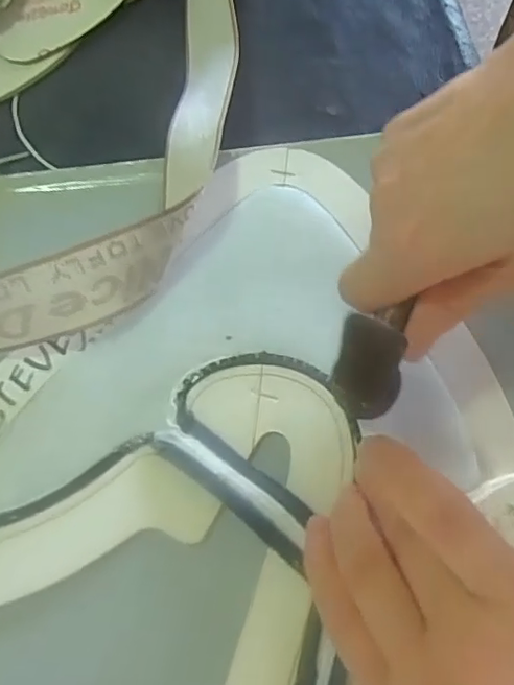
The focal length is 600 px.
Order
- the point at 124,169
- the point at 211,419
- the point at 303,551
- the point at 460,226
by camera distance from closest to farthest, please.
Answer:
1. the point at 460,226
2. the point at 303,551
3. the point at 211,419
4. the point at 124,169

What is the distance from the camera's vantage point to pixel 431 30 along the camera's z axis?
1.175ft

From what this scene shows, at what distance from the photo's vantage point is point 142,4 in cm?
37.7

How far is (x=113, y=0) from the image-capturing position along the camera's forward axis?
1.228 ft

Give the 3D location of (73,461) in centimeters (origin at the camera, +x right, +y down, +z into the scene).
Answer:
(-7.4, 4.5, 28.0)

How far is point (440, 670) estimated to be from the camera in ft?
0.65

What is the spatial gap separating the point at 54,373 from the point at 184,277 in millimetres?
69

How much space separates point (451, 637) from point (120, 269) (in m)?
0.19

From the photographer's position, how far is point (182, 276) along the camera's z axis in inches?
11.66

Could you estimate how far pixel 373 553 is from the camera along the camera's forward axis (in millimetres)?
217

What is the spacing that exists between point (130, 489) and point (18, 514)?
0.04 meters

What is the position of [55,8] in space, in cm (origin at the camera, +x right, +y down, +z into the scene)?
(-13.0, -21.6, 37.3)

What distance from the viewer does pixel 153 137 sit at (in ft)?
1.16

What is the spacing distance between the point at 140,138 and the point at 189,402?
0.17 metres

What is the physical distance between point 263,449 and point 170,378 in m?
0.05

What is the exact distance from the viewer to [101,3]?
0.37m

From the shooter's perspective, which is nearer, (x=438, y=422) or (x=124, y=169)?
(x=438, y=422)

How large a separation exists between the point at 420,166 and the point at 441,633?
0.15 metres

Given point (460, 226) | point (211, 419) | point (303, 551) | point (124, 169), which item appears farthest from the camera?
point (124, 169)

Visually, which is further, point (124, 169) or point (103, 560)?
point (124, 169)

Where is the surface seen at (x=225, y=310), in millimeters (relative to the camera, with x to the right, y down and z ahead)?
(-14, -18, 291)

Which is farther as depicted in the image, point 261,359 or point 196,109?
point 196,109

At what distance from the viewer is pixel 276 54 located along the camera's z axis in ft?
1.16
